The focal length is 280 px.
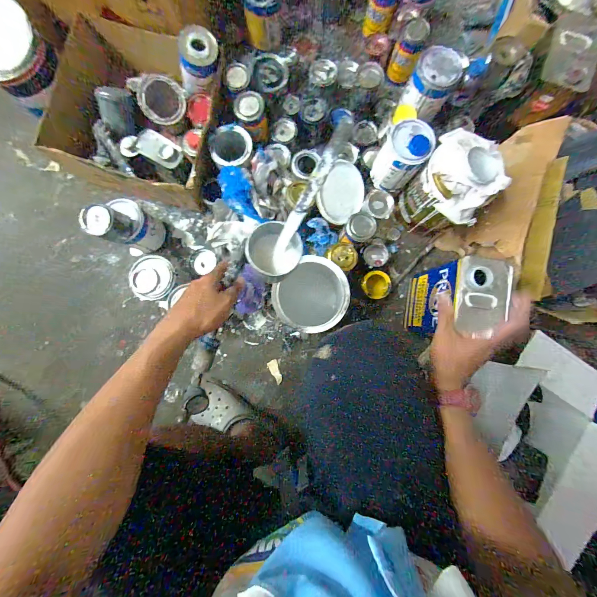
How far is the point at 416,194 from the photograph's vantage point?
68.0 centimetres

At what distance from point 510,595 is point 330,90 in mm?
973

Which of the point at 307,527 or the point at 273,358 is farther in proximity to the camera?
the point at 273,358

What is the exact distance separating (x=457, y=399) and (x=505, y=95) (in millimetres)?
717

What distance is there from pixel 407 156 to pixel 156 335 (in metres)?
0.607

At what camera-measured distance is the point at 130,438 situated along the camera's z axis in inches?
11.42

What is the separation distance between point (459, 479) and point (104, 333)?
0.859 m

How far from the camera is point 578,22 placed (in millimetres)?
590

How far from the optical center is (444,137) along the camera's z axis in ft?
1.981

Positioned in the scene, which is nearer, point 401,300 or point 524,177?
point 524,177

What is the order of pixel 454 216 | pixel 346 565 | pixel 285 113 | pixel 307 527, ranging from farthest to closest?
pixel 285 113 → pixel 454 216 → pixel 307 527 → pixel 346 565

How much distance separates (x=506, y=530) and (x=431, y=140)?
68.2 centimetres

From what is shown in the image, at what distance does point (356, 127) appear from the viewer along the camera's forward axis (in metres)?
0.752

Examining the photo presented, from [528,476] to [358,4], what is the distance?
1306 mm

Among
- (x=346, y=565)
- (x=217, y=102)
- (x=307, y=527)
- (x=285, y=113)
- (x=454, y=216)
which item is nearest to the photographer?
(x=346, y=565)

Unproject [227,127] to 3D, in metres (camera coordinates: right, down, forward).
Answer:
(-0.175, -0.422, 0.693)

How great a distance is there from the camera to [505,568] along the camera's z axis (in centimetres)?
30.4

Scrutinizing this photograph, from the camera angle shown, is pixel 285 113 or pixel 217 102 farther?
pixel 285 113

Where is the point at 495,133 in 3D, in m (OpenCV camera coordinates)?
(0.495, -0.415, 0.705)

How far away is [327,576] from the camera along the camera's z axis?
24.7cm

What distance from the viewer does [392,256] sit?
80.7 cm

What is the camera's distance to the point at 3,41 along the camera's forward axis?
64.2 centimetres

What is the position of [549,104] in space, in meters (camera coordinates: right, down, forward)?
(0.557, -0.430, 0.622)
